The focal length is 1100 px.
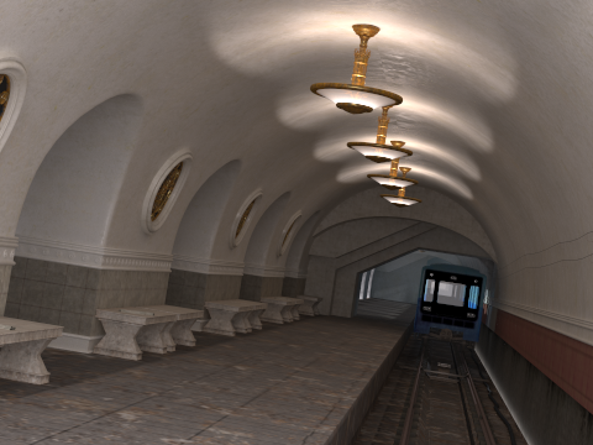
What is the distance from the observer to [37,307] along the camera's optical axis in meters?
12.8

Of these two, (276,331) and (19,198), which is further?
(276,331)

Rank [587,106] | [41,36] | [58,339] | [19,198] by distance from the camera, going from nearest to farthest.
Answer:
1. [41,36]
2. [587,106]
3. [19,198]
4. [58,339]

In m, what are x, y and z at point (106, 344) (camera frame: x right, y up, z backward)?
(-2.20, -1.41, -12.77)

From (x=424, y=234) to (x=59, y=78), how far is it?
965 inches

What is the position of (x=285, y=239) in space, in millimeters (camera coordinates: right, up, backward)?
(-258, -397, -26652)

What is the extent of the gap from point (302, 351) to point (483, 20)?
8.92 metres

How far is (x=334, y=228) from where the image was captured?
31.9 metres

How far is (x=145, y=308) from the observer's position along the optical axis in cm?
1439

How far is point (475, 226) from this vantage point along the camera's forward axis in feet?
100

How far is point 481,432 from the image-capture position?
62.5 ft

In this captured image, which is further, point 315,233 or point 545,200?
point 315,233

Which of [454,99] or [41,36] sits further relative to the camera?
[454,99]

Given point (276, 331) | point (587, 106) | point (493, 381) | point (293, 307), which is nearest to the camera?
point (587, 106)

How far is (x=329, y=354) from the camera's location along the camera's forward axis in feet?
59.0

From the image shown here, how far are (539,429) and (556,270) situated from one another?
111 inches

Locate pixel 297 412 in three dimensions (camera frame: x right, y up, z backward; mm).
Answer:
(4, -1774, -10389)

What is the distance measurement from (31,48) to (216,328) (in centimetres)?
1062

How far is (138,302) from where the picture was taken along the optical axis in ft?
47.8

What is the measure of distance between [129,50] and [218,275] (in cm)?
974

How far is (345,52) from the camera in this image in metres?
13.2

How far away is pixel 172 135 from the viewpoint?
1336cm

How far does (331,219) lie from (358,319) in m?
3.67
